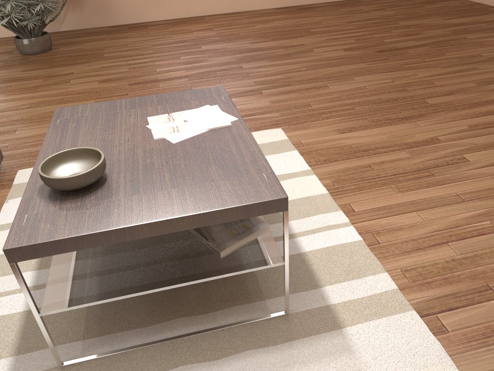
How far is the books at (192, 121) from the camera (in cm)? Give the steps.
Edge pixels: (152, 135), (237, 118)
True size ~ 38.2 cm
Apparent size = sqrt((237 - 152)**2 + (135 - 118)**2) = 87 px
Focal length ~ 430 px
Depth = focal length * true size / apparent size = 430 * 38.2 / 87 = 188.8 cm
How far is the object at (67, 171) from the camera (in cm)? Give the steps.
Edge pixels: (40, 177), (105, 160)
True size ~ 23.6 cm
Apparent size = sqrt((105 - 40)**2 + (177 - 160)**2) = 67 px
Depth = focal length * true size / apparent size = 430 * 23.6 / 67 = 151.5 cm
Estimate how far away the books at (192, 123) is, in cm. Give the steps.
Edge pixels: (152, 135), (237, 118)
True size ~ 38.4 cm
Apparent size = sqrt((237 - 152)**2 + (135 - 118)**2) = 87 px
Depth = focal length * true size / apparent size = 430 * 38.4 / 87 = 189.8 cm
